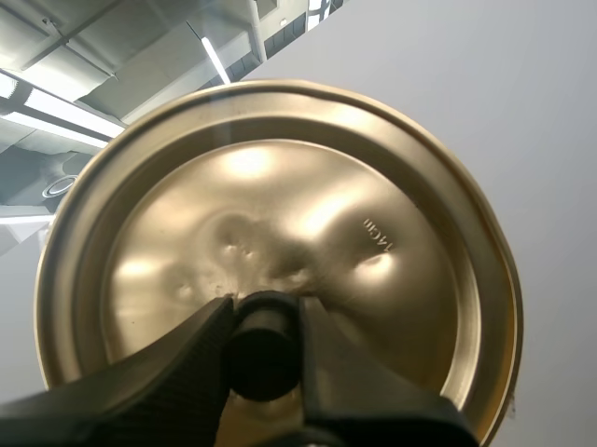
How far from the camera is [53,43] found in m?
1.345

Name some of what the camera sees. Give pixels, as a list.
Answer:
- gold lid (280, 233)

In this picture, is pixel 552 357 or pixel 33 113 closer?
pixel 552 357

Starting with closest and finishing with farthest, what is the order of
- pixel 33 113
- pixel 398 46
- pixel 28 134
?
pixel 398 46
pixel 33 113
pixel 28 134

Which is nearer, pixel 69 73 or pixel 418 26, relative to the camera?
pixel 418 26

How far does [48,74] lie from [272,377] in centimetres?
178.7

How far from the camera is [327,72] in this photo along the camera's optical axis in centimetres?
32.4

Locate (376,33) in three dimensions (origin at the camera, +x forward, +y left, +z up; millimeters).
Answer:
(326, -66, 167)

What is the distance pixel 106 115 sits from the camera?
167.6 centimetres

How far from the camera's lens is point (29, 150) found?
182.7 centimetres

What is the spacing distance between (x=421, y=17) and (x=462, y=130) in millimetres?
110

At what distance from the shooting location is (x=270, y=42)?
2235mm

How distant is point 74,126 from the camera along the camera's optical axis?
58.70 inches

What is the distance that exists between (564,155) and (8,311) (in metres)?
0.527

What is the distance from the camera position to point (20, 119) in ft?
4.342

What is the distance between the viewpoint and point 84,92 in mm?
1611

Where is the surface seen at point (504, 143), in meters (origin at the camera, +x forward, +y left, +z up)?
(0.344, -0.191, 0.071)

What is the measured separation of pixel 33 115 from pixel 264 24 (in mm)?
1296
